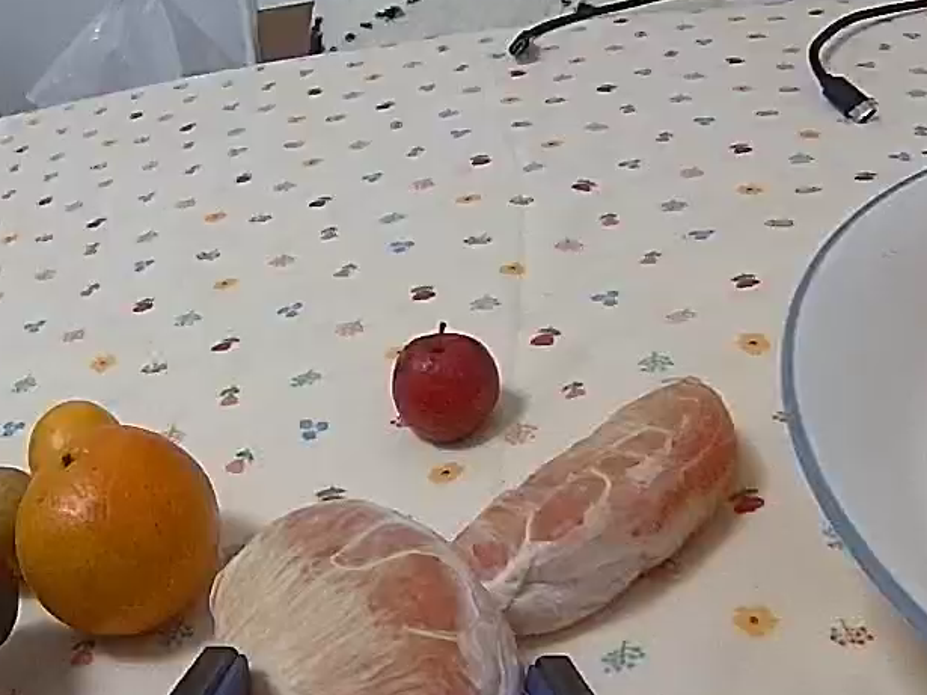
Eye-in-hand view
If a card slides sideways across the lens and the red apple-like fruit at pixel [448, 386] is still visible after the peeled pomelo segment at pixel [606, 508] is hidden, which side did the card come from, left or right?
right
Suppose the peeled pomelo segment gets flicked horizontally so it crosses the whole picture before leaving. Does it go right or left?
left
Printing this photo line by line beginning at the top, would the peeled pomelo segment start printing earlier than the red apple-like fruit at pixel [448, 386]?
no
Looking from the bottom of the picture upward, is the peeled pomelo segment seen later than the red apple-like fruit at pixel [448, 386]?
no
